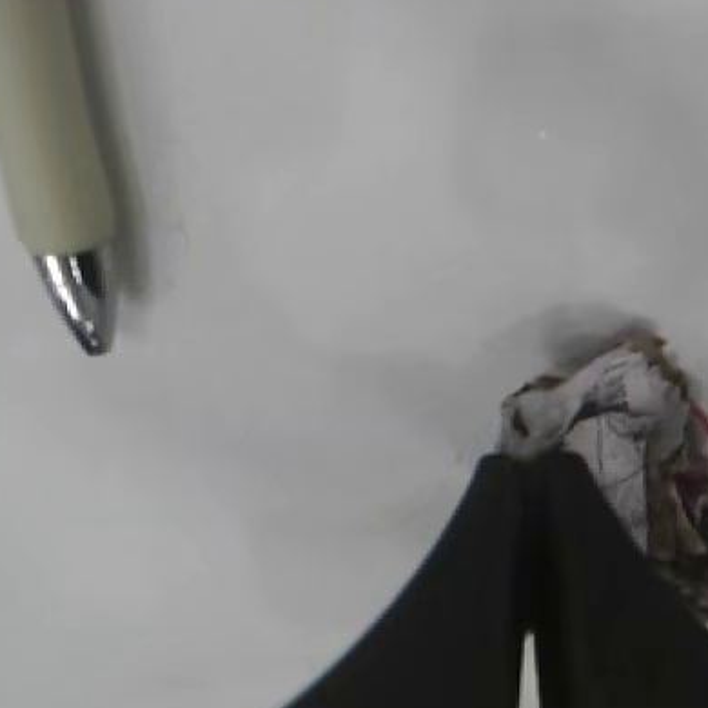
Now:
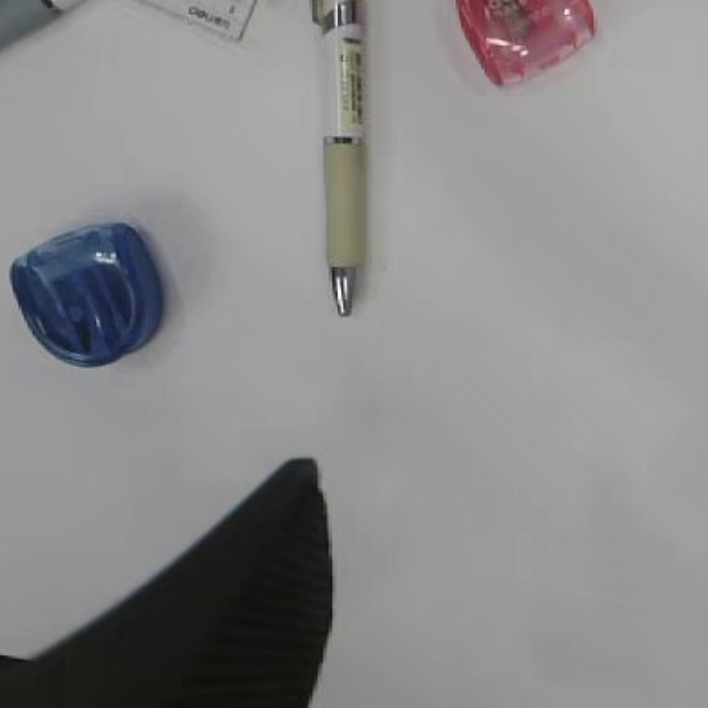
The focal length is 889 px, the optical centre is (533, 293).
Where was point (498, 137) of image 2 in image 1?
out of view
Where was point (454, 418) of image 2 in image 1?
[387, 507]
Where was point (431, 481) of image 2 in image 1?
[354, 612]
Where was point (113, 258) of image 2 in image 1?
out of view
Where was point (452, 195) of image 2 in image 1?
[320, 38]
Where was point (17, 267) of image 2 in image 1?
out of view
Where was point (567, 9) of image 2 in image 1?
out of view
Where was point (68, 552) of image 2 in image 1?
out of view
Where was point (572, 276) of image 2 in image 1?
[627, 220]
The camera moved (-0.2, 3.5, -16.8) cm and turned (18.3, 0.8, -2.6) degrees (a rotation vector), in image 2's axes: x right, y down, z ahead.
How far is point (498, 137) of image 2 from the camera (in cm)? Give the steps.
In image 1: out of view, so can't triangulate
Depth: about 28.3 cm
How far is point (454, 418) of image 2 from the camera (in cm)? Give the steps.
In image 1: (387, 507)
Lens distortion: small
With the camera's turn undone = (387, 507) rotated by (-18.3, -0.8, 2.6) degrees = (334, 837)
Parallax in y = 837 - 418 = 419 px
Pixels from centre = 837 - 293 = 544 px
Depth = (focal length * move down - pixels from centre * move ahead) / parallax = (889 * 3.5 - 544 * (-16.8)) / 419 = (3111.5 - (-9139.2)) / 419 = 12250.7 / 419 = 29.2 cm
